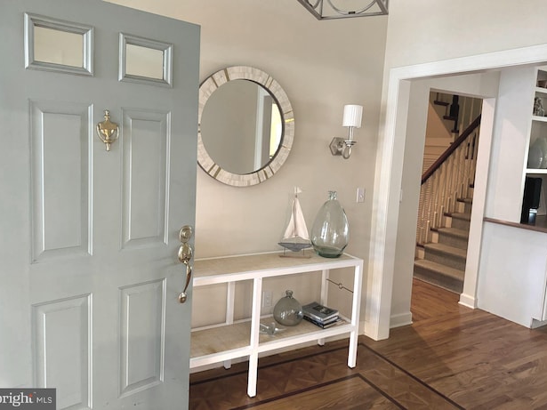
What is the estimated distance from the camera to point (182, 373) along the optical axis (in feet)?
6.95

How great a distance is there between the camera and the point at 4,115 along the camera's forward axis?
1488mm

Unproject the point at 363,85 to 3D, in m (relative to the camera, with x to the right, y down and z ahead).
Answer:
(0.65, -0.87, 3.17)

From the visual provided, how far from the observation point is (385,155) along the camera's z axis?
10.7ft

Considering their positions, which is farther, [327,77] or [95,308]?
[327,77]

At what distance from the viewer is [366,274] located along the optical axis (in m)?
3.41

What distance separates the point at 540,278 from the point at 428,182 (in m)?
1.90

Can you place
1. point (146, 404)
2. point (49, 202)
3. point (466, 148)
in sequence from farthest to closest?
1. point (466, 148)
2. point (146, 404)
3. point (49, 202)

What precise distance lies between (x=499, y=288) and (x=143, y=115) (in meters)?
3.62

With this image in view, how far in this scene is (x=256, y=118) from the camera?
8.98 ft

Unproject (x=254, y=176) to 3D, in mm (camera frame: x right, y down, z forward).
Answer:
(-118, -180, 2750)

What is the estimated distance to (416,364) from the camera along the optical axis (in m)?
3.02

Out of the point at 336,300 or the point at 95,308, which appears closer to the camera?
the point at 95,308

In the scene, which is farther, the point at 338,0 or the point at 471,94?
the point at 471,94

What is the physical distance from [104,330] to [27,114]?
91cm

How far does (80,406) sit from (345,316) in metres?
2.10

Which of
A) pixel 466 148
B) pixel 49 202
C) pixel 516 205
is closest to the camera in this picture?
pixel 49 202

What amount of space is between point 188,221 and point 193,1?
126 centimetres

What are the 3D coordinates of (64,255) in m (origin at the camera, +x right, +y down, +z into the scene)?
(-0.81, 0.20, 1.68)

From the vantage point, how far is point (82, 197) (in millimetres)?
1707

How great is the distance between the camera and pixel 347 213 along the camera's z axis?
3.25 m

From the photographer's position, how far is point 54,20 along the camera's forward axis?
154 cm

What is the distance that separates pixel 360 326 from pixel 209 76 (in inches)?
87.9
